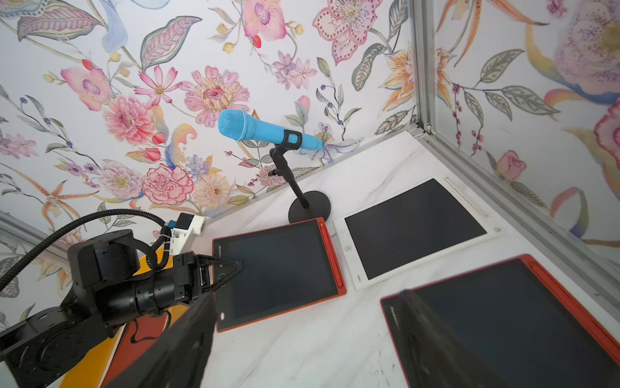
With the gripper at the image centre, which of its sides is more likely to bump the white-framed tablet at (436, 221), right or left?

Right.

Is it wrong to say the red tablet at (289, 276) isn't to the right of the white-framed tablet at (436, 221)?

No.

